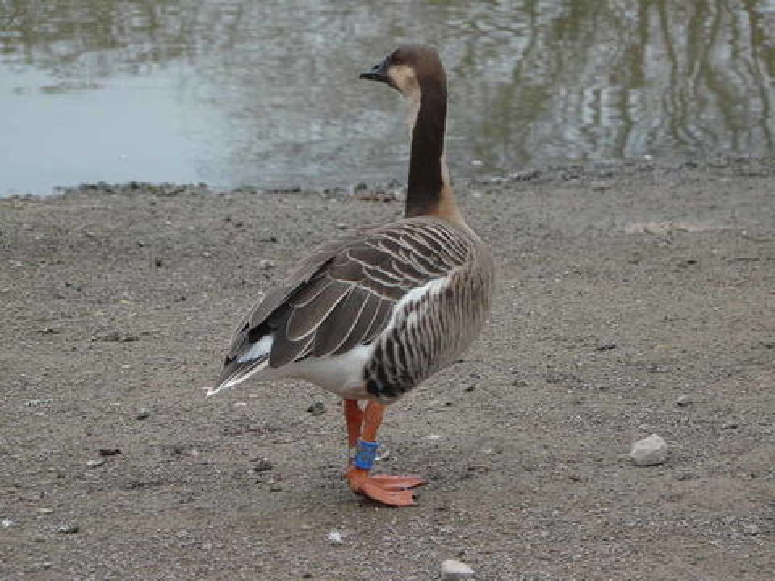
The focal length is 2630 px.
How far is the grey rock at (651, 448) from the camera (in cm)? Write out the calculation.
Edge pixels: (629, 450), (669, 450)
True size: about 15.8 cm
Size in pixels = 669 - 629 = 40 px
Distance from the camera = focal length * true size / size in pixels = 2630 * 15.8 / 40 = 1038.8 cm
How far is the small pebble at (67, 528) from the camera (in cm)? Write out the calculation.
Edge pixels: (58, 529), (80, 529)
True size: about 8.0 cm
Size in pixels = 80 - 58 = 22 px
Distance from the camera = focal length * true size / size in pixels = 2630 * 8.0 / 22 = 956.4 cm
